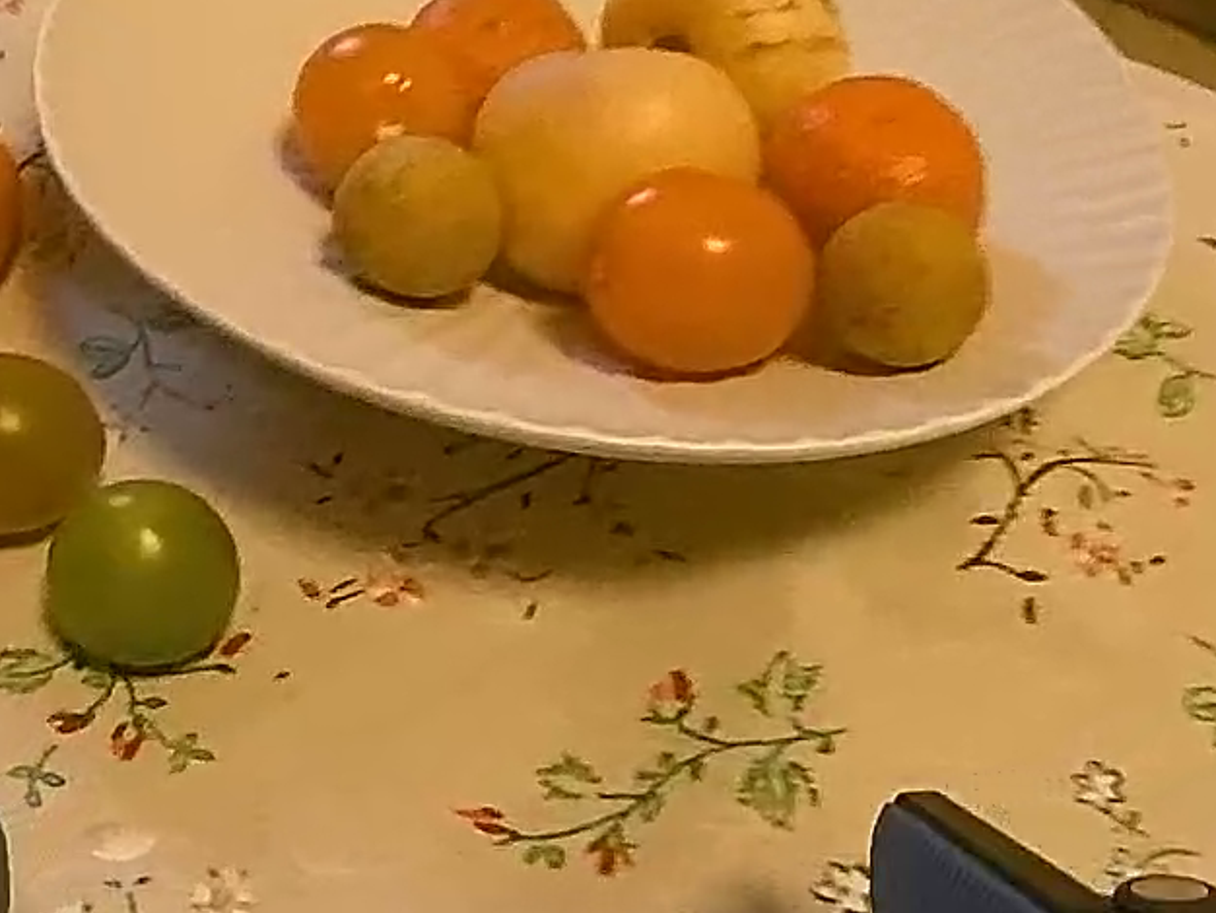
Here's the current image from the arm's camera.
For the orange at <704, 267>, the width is 33 millimeters.
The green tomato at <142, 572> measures 28 millimeters across.
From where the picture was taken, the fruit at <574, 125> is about 226 millimeters away.
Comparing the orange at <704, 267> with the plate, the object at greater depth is the plate.
